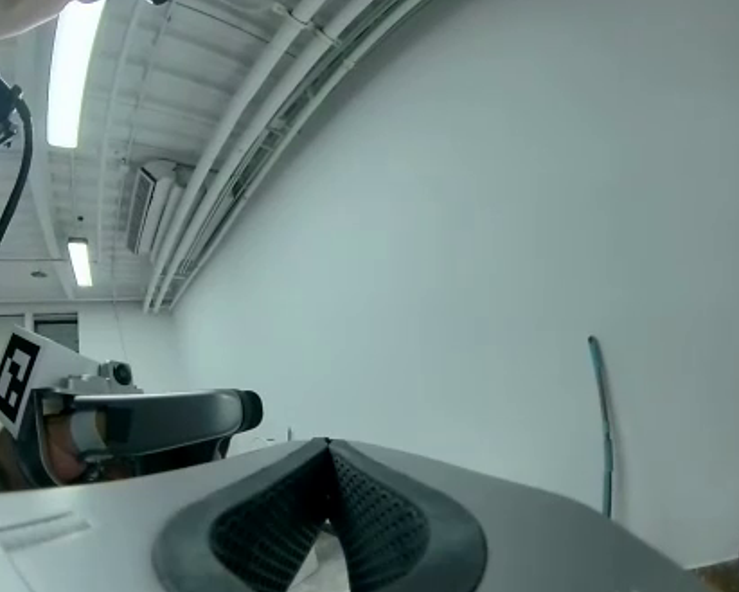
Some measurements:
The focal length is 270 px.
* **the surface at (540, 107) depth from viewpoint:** 0.8 meters
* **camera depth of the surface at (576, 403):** 0.7 meters
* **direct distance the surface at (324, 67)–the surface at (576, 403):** 1.8 meters
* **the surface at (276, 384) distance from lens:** 1.6 meters
